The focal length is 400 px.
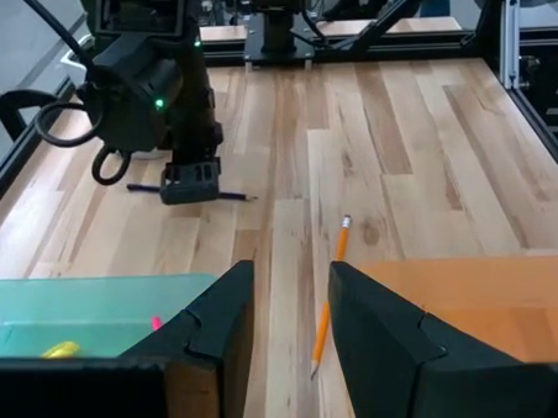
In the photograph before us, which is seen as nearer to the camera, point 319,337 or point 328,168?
point 319,337

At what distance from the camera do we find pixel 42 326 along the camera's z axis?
0.382 m

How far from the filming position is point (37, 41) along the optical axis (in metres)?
3.101

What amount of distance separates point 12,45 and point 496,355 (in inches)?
154.76

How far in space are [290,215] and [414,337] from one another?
0.411 meters

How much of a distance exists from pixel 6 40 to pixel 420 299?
392.7 centimetres

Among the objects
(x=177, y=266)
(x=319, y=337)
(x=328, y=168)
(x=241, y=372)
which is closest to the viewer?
(x=241, y=372)

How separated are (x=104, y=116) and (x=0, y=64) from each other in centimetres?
332.9

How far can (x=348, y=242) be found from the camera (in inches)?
17.50

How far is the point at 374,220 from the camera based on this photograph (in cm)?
46.7

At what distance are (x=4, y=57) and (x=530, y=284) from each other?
365.2cm

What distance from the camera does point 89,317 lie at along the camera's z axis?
382 mm

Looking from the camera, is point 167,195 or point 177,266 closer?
point 167,195

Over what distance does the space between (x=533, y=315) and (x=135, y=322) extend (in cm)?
37.5

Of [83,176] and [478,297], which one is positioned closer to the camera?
[478,297]

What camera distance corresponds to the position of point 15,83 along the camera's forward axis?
262.8 centimetres

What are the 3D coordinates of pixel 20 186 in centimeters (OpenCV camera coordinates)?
(-35.4, -3.1, 52.9)

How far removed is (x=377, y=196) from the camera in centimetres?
49.3

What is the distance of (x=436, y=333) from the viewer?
6.7 centimetres

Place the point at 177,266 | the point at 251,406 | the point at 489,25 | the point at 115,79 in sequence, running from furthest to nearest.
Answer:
the point at 489,25, the point at 177,266, the point at 251,406, the point at 115,79

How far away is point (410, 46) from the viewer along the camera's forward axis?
73.4cm

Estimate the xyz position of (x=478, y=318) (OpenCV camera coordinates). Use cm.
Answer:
(18.3, 10.1, 37.3)

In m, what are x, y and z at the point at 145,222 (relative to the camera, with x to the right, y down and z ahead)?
(-0.162, 0.016, 0.476)
